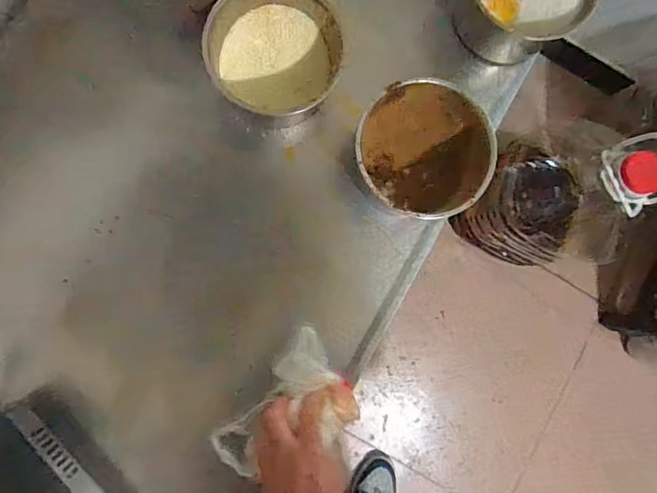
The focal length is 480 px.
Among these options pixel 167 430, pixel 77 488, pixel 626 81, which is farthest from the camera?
pixel 626 81

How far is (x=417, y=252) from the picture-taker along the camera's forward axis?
606 millimetres

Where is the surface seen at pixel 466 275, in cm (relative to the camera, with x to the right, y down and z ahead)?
(35.5, 7.2, 126.2)

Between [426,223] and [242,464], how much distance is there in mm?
352

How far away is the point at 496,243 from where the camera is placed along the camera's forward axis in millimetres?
1096

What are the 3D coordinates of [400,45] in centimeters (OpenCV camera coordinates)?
(10.0, -27.9, 65.1)

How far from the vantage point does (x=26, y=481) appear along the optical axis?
49.6cm

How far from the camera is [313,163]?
1.970 ft

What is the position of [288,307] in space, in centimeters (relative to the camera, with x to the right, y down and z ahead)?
(-5.3, 7.7, 63.2)

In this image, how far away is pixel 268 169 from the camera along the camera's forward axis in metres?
0.603

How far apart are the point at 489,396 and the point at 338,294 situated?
2.684 feet

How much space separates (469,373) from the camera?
126.3cm

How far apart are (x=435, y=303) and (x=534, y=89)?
0.651 metres

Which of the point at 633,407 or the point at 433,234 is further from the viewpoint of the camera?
the point at 633,407

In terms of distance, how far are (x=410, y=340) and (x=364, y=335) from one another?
0.673m

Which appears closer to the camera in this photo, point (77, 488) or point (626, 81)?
point (77, 488)

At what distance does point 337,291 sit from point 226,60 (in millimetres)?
317

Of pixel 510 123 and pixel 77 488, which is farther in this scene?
pixel 510 123

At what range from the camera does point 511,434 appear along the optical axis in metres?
1.270

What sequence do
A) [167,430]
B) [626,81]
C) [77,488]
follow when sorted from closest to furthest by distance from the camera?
1. [77,488]
2. [167,430]
3. [626,81]

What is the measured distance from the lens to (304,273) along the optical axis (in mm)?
628

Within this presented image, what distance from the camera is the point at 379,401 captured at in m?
1.249

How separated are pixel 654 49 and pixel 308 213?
0.990 meters
